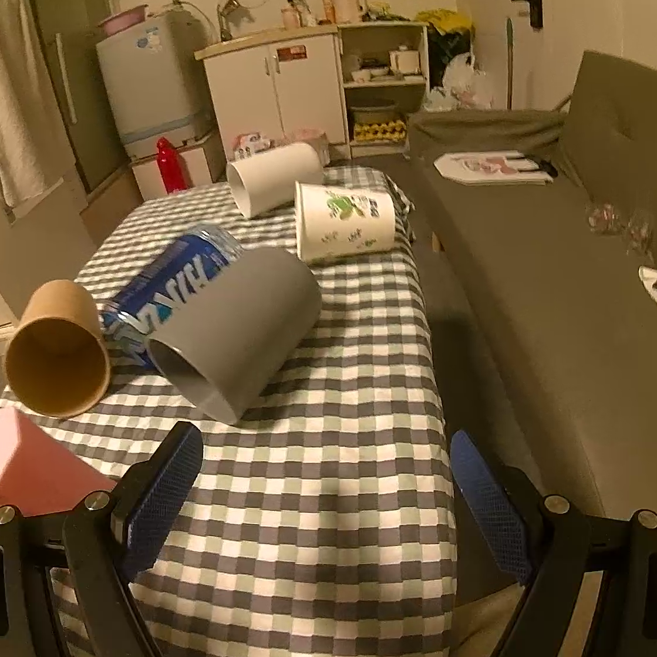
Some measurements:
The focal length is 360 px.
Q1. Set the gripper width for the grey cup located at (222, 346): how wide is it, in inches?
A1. 2.5 inches.

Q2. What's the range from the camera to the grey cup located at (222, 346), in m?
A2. 0.180 meters.

